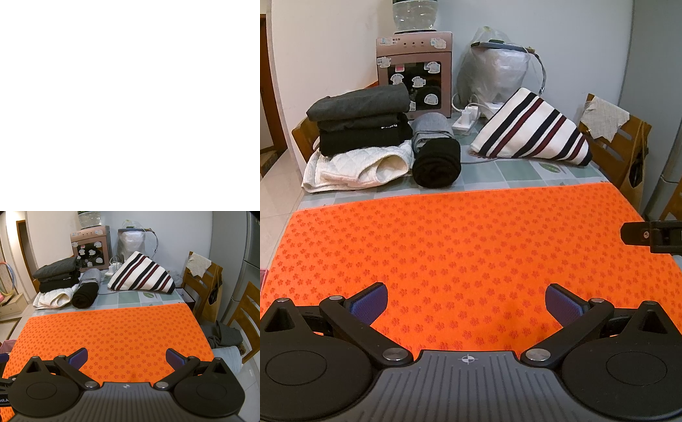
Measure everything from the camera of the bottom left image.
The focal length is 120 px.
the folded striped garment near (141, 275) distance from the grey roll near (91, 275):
0.270 m
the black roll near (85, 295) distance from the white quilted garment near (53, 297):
0.178 m
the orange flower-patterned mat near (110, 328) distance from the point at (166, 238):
0.987 m
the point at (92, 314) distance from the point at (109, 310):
0.071 m
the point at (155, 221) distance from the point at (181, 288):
0.680 m
